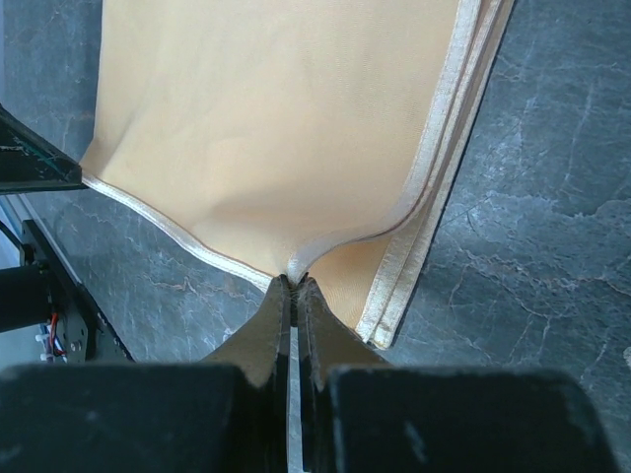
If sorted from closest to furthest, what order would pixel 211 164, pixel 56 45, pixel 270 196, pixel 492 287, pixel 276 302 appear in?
pixel 276 302 < pixel 492 287 < pixel 270 196 < pixel 211 164 < pixel 56 45

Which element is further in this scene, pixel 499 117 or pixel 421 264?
pixel 421 264

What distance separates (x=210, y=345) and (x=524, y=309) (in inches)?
7.34

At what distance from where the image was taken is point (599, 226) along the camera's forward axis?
0.397 feet

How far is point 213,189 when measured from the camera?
0.770 ft

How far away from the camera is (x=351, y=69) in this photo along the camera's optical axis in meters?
0.167

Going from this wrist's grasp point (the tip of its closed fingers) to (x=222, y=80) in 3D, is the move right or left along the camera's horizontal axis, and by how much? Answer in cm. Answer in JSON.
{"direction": "left", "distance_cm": 4.2}

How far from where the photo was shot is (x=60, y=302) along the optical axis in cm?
41.4

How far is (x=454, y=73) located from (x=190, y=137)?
156 mm

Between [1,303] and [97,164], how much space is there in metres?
0.194

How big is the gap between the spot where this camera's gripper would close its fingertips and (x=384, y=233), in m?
0.040

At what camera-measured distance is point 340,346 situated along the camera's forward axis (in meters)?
0.087

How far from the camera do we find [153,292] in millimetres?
304

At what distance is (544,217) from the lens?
0.130m

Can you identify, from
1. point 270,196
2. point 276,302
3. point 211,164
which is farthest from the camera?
point 211,164

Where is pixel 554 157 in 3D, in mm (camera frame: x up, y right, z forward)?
(23, 70, 127)

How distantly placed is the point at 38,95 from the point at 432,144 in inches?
17.15

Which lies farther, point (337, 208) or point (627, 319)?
point (337, 208)

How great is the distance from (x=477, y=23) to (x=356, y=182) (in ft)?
0.223

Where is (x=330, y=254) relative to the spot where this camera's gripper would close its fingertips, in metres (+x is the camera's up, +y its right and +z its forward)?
(0.009, 0.013, 0.035)

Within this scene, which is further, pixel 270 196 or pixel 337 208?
pixel 270 196

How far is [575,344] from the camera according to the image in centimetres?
12.9

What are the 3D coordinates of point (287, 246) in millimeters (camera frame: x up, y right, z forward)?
(-5, -13, 197)

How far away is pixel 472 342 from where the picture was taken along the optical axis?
5.90 inches

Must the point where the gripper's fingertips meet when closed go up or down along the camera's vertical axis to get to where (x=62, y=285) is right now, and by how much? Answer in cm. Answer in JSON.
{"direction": "down", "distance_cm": 3.1}

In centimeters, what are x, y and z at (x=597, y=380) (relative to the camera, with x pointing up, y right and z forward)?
(-4.2, 8.2, 12.6)
